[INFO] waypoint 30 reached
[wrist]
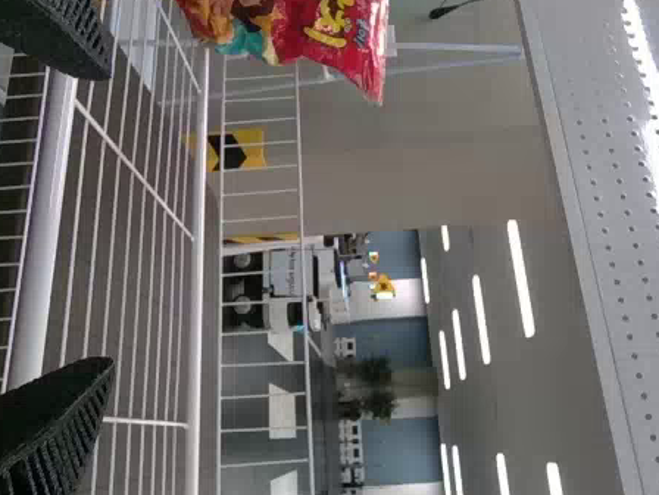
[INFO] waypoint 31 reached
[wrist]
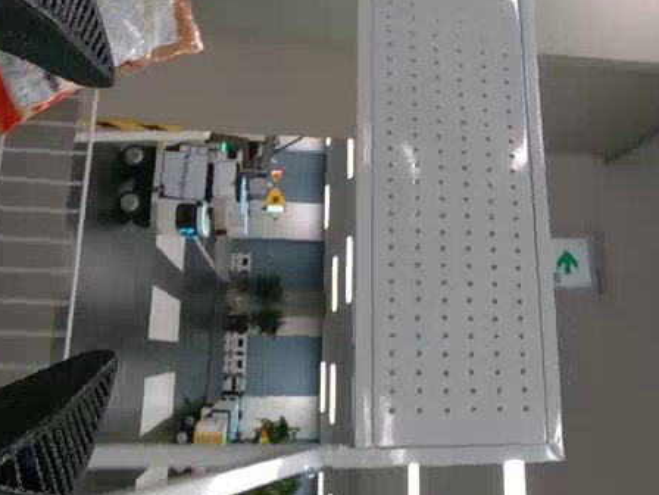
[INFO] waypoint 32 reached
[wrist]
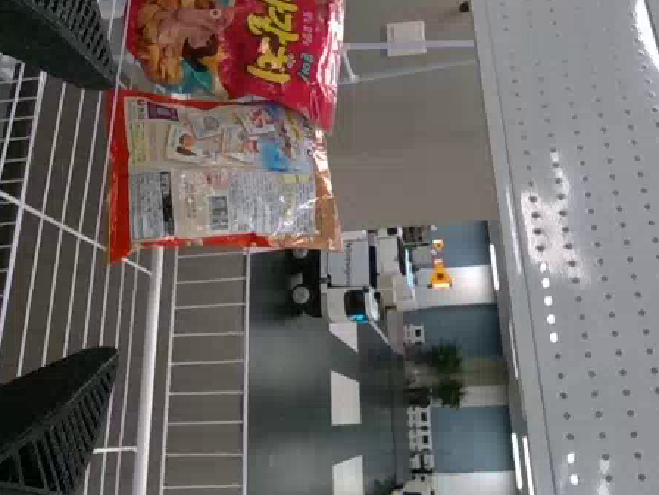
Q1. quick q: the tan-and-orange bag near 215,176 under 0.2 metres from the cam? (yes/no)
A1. no

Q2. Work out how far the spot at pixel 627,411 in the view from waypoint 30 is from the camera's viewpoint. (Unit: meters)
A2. 0.469 metres

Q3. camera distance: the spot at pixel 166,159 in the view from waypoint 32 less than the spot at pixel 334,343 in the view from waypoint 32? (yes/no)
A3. yes

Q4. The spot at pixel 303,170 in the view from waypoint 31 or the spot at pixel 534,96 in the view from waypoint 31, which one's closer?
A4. the spot at pixel 534,96 in the view from waypoint 31

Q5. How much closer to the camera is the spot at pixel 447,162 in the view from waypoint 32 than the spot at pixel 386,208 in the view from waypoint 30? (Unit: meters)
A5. 0.333 metres

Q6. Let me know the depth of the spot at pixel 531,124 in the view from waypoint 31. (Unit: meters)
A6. 0.583 metres

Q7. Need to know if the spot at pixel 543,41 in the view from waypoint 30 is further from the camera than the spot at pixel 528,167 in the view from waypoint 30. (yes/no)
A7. no

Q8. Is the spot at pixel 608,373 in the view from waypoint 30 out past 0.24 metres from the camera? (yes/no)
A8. yes

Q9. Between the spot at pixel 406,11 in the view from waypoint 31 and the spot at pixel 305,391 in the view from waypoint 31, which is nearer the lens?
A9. the spot at pixel 406,11 in the view from waypoint 31

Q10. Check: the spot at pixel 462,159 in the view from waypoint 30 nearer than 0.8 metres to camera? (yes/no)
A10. no

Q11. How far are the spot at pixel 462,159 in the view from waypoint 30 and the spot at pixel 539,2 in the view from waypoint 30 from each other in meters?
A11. 1.215 metres

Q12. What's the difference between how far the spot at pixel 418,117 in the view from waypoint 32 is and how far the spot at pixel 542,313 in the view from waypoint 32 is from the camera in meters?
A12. 1.187 metres

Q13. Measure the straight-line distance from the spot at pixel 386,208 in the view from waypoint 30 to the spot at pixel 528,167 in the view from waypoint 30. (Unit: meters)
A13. 0.535 metres

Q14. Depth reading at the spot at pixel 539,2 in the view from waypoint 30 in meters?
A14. 0.605 metres

